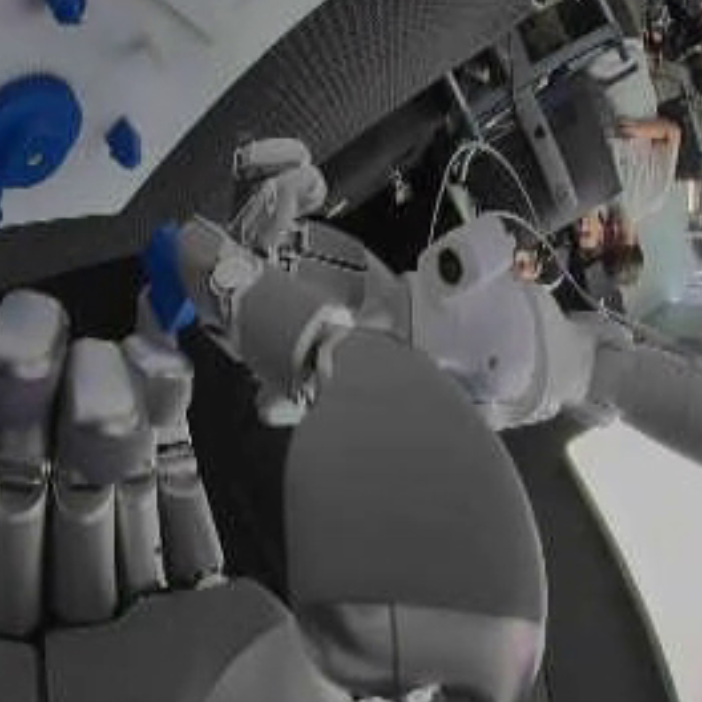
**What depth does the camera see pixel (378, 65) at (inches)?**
Roughly 15.5 inches from the viewpoint.

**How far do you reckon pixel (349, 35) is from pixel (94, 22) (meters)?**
Close to 0.242 meters.

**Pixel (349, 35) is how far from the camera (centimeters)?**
Close to 29.0 centimeters.

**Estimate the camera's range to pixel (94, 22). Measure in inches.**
4.1 inches.

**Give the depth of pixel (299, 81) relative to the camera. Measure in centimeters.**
Approximately 31.3 centimeters.

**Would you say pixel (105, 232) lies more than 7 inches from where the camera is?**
yes

